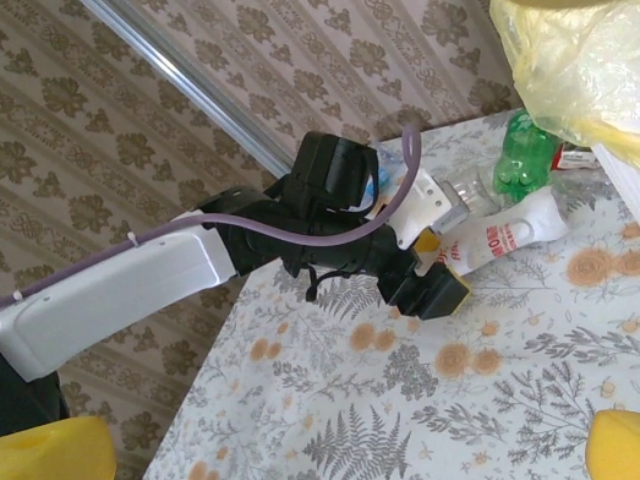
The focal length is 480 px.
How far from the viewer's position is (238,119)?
99.3cm

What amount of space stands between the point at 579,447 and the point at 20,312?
1.505 feet

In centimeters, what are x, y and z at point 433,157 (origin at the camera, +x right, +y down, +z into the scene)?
(18.1, -13.1, 75.5)

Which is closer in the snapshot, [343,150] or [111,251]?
[111,251]

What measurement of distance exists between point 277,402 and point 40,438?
2.053ft

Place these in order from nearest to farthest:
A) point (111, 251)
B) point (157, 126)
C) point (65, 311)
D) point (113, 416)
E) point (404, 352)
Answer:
1. point (65, 311)
2. point (111, 251)
3. point (404, 352)
4. point (113, 416)
5. point (157, 126)

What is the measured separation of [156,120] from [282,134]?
24.8cm

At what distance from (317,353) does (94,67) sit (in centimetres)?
62.0

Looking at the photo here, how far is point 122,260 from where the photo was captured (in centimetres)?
38.1

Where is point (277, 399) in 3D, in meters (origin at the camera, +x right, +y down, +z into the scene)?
(-0.061, 0.228, 0.679)

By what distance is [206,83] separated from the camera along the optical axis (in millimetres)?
950

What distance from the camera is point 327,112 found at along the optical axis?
2.945 feet

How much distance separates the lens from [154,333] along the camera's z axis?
2.895ft

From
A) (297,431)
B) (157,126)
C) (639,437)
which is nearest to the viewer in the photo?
(639,437)

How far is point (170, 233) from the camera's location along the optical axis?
0.40m

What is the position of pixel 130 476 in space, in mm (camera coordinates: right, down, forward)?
(-331, 413, 833)

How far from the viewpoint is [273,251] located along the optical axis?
1.394 ft

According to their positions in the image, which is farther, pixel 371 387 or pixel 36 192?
pixel 36 192

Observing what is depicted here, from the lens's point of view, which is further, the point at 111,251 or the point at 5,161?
the point at 5,161

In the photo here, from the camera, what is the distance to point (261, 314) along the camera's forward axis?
0.83m

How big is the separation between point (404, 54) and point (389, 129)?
0.17m

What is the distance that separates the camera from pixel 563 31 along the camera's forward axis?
0.24 meters

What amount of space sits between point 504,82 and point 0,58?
76.1cm
